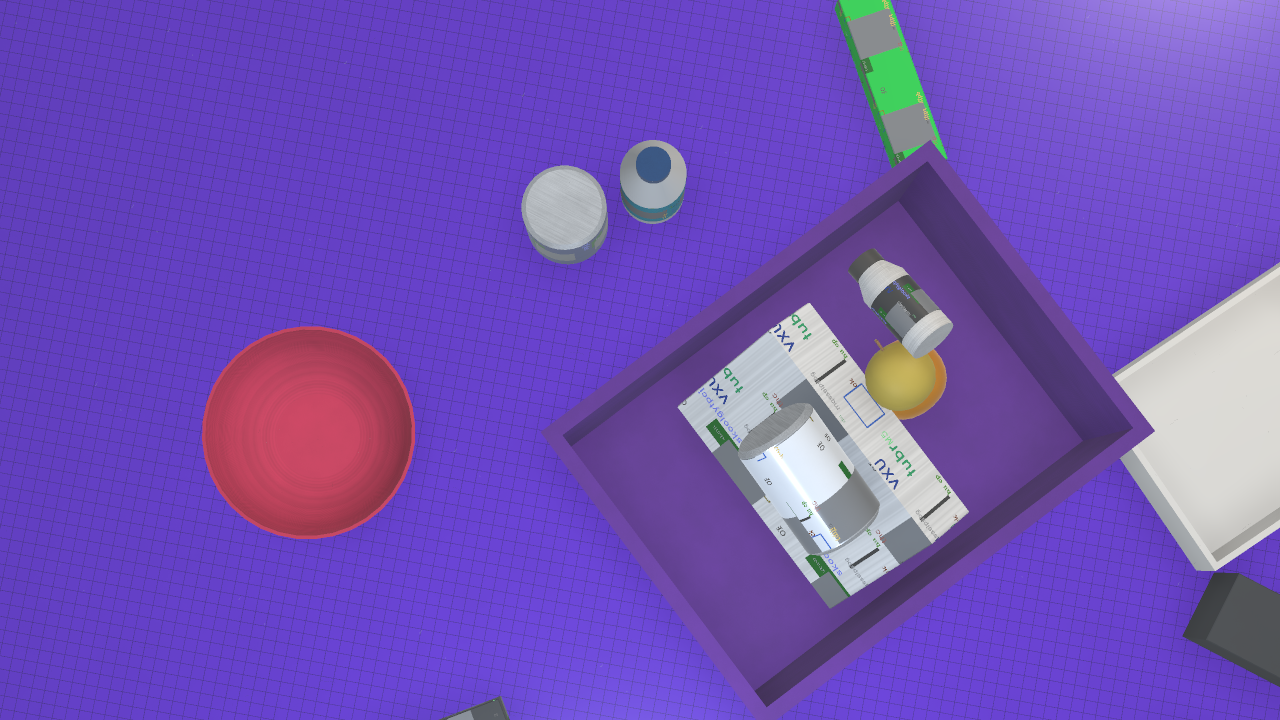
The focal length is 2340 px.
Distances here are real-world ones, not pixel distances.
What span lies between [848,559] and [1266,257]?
19.11 inches

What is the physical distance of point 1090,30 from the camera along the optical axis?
7.068ft

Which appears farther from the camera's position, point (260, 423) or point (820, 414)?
point (260, 423)

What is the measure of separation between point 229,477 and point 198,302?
0.557 ft

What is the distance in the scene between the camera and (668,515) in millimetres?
2114

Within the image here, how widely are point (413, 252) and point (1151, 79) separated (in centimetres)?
69.5

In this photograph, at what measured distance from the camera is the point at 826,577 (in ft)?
6.750

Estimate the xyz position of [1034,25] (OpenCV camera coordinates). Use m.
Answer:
(0.363, -0.308, 2.155)

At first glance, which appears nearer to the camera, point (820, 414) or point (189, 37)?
point (820, 414)

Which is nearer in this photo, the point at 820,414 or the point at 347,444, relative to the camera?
the point at 820,414

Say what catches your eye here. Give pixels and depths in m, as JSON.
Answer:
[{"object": "bowl", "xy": [308, 432], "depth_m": 2.119}, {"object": "box", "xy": [858, 429], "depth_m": 1.970}]

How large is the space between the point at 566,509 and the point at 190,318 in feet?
1.261

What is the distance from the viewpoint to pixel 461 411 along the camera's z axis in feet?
6.972

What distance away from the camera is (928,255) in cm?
213.4

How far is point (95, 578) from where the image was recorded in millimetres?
2112

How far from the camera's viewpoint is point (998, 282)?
1.991m

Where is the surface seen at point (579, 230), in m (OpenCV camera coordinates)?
(-0.052, -0.112, 2.028)

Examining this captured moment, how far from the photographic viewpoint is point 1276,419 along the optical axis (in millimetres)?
2122
